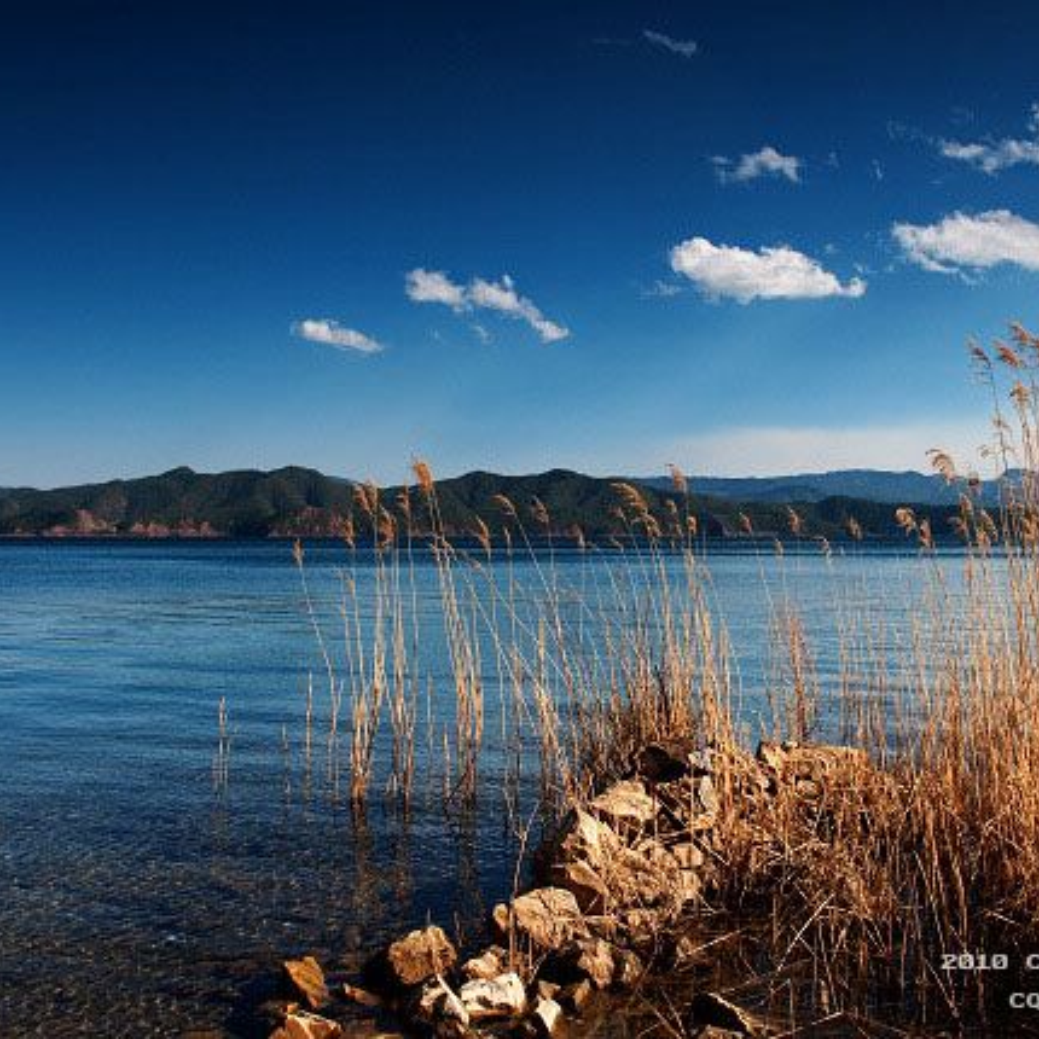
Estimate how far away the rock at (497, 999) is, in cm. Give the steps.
Edge pixels: (461, 1003), (526, 989)
Physical size ≈ 31.2 cm
Size in the image = √((526 - 461)² + (1003 - 989)²) = 66 px
Focal length ≈ 1010 px
Depth = focal length · physical size / size in the image = 1010 · 31.2 / 66 = 477.5 cm
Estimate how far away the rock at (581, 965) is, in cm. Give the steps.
Edge pixels: (544, 963), (617, 963)
Physical size ≈ 37.1 cm
Size in the image = 617 - 544 = 73 px
Depth = focal length · physical size / size in the image = 1010 · 37.1 / 73 = 513.3 cm
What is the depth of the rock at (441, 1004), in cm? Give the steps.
Edge pixels: (418, 990), (464, 1038)
Physical size ≈ 30.7 cm
Size in the image = √((464 - 418)² + (1038 - 990)²) = 66 px
Depth = focal length · physical size / size in the image = 1010 · 30.7 / 66 = 469.8 cm
